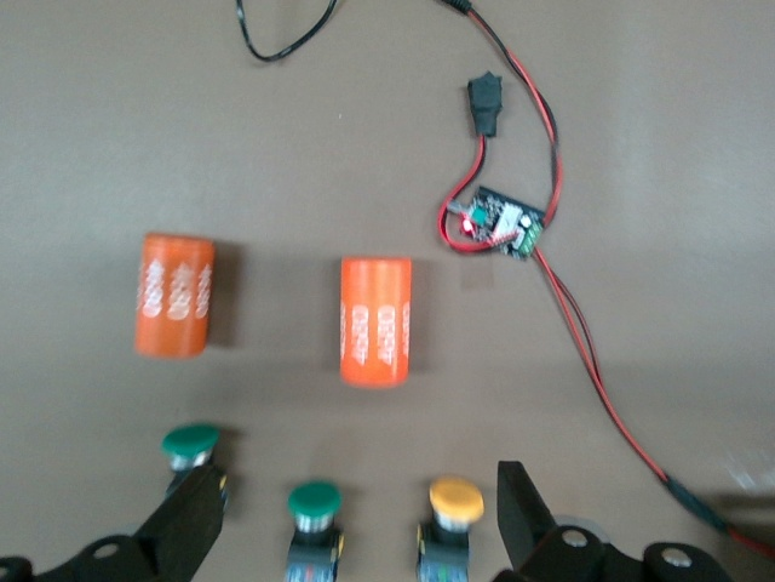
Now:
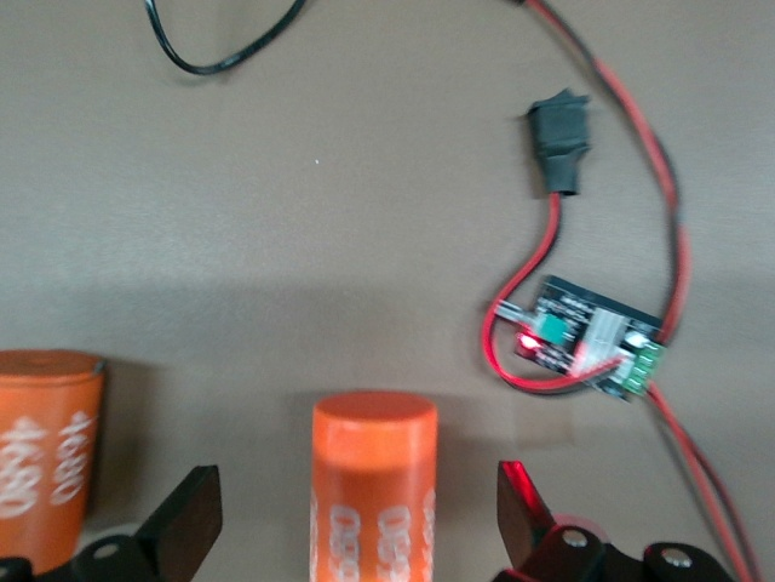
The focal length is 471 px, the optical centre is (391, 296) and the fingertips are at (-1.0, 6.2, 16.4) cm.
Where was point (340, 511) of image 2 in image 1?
[358, 309]
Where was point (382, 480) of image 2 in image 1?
[380, 293]
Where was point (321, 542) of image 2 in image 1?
[347, 329]
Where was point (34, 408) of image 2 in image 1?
[187, 258]
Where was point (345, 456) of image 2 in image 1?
[360, 279]
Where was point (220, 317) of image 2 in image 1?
[282, 213]
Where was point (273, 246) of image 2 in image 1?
[313, 169]
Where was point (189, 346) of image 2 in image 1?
[264, 231]
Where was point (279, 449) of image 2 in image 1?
[319, 292]
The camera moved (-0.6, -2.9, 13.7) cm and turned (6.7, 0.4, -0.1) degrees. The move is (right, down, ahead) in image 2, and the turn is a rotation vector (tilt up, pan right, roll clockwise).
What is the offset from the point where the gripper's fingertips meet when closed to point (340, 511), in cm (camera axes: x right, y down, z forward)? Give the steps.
Match in image 1: (358, 309)
Lens distortion: small
Without the rotation = (358, 309) rotated by (-6.7, -0.4, 0.1) degrees = (354, 365)
Parallax in y = 365 − 511 = -146 px
Pixels from centre = 365 − 296 = 69 px
Depth = (focal length × move down − pixels from centre × move ahead) / parallax = (471 × (-2.9) − 69 × 13.7) / (-146) = (-1365.9 − 945.3) / (-146) = -2311.2 / (-146) = 15.8 cm
Right of the camera = (x − centre x) × depth / focal length = (340 − 391) × 15.8 / 471 = -1.7 cm
Down from the camera = (y − centre y) × depth / focal length = (511 − 296) × 15.8 / 471 = 7.2 cm
From the fingertips = (right, down, depth) − fingertips = (-1.7, 7.2, 15.8) − (-1.0, 6.2, 16.4) = (-0.7, 1.0, -0.6) cm
Between the fingers? maybe
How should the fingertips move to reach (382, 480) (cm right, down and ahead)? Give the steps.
Match in image 1: (380, 293)
Lens distortion: small
Without the rotation = (380, 293) rotated by (-6.7, -0.4, 0.1) degrees = (377, 348)
Parallax in y = 348 − 480 = -132 px
Pixels from centre = 348 − 296 = 52 px
Depth = (focal length × move down − pixels from centre × move ahead) / parallax = (471 × (-2.9) − 52 × 13.7) / (-132) = (-1365.9 − 712.4) / (-132) = -2078.3 / (-132) = 15.7 cm
Right of the camera = (x − centre x) × depth / focal length = (382 − 391) × 15.7 / 471 = -0.3 cm
Down from the camera = (y − centre y) × depth / focal length = (480 − 296) × 15.7 / 471 = 6.1 cm
From the fingertips = (right, down, depth) − fingertips = (-0.3, 6.1, 15.7) − (-1.0, 6.2, 16.4) = (0.7, -0.1, -0.7) cm
Between the fingers? yes
